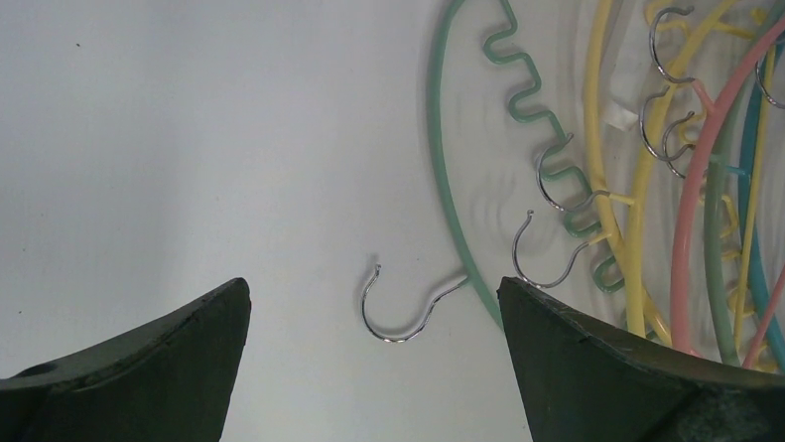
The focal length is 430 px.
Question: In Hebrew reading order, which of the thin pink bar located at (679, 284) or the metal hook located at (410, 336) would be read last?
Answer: the metal hook

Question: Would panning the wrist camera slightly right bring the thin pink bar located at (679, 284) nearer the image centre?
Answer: yes

